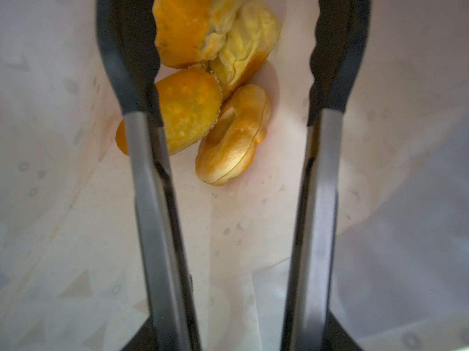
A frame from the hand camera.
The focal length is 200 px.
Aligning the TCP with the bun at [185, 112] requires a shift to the left.
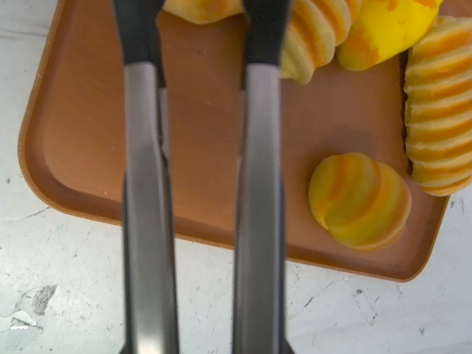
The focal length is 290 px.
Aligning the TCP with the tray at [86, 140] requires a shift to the left.
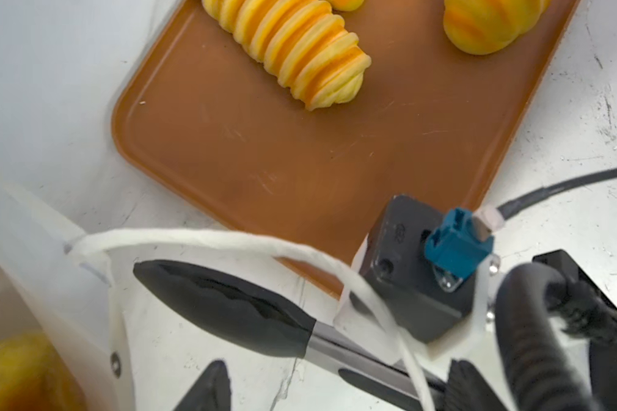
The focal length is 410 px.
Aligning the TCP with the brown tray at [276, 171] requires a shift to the left.
